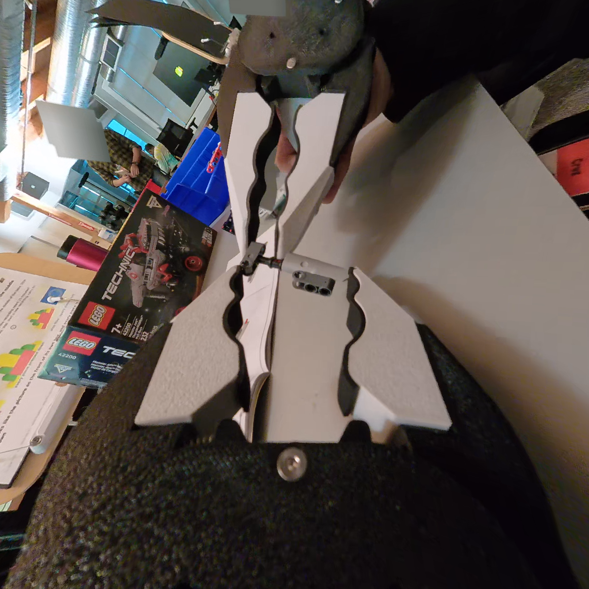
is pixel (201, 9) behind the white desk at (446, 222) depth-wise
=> yes
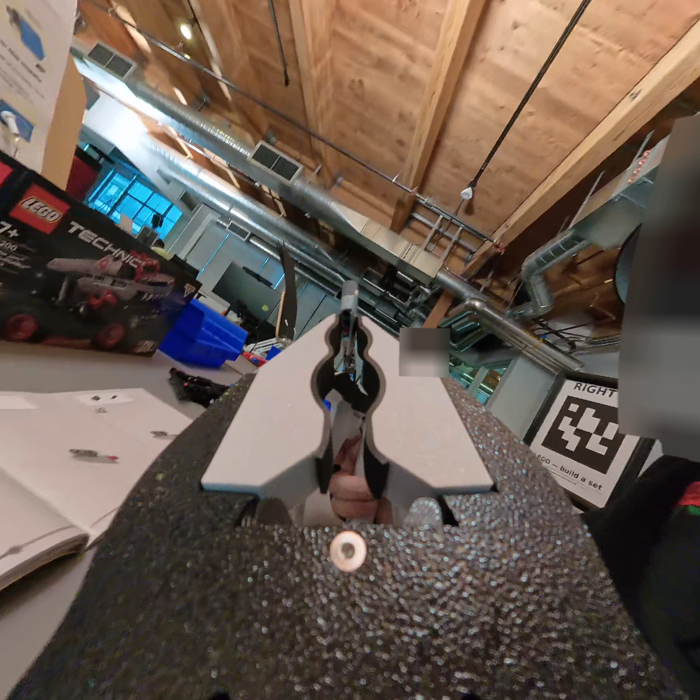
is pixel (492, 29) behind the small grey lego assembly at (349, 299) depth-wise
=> yes
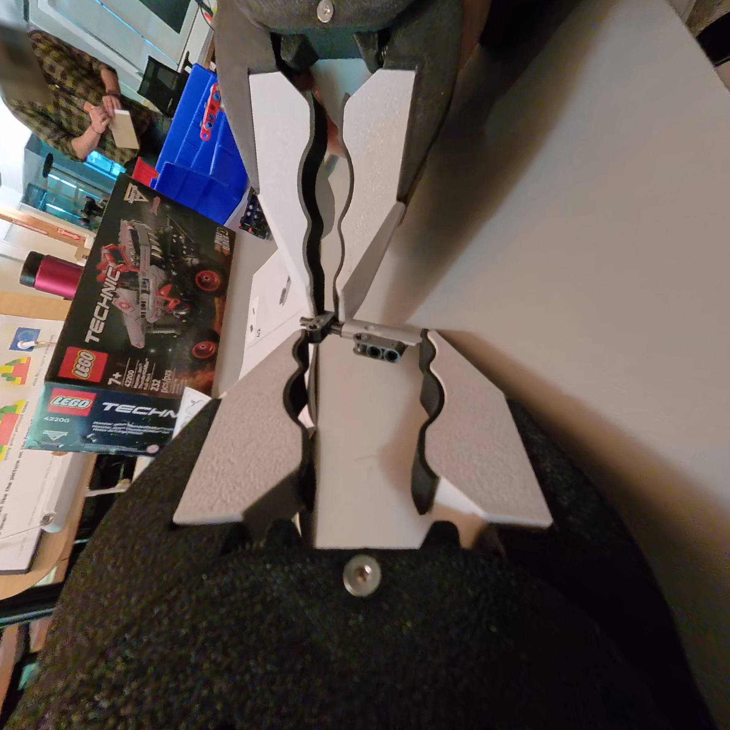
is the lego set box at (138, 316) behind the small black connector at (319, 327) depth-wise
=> yes
